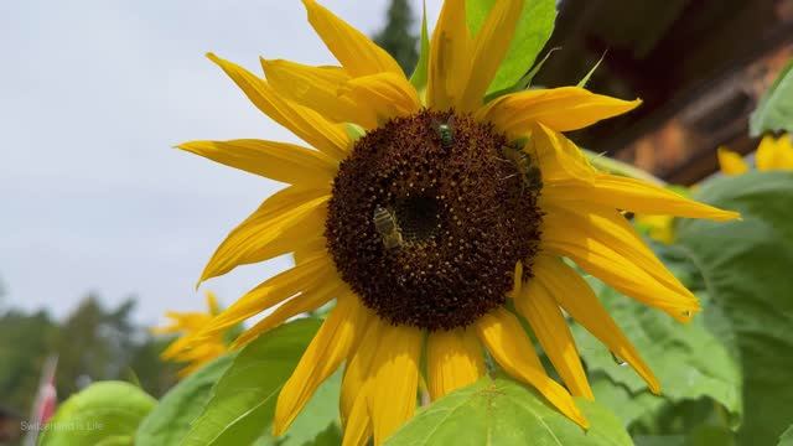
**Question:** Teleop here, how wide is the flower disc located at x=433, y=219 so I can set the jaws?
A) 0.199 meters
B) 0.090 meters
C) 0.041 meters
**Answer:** B

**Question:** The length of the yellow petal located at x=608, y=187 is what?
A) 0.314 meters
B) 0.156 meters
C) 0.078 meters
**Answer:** C

